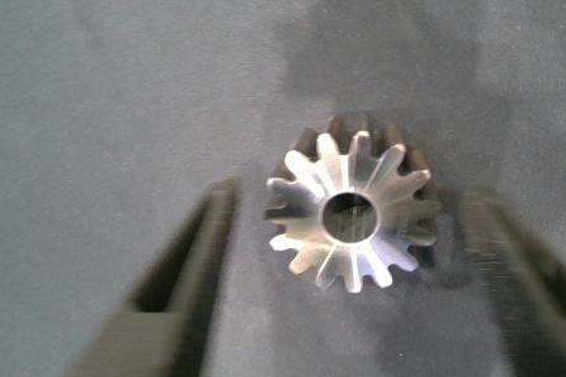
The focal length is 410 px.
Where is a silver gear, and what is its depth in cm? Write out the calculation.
Position in the image: (349, 213)
Opposite edges: (270, 216), (440, 207)
Span in pixels = √((440 − 270)² + (216 − 207)²) = 170 px
Real span ≈ 4.6 cm
Distance = focal length × real span / span in pixels = 410 × 4.6 / 170 = 11.1 cm
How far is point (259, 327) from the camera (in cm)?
18.1
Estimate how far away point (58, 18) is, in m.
0.140
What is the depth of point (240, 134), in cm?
14.8
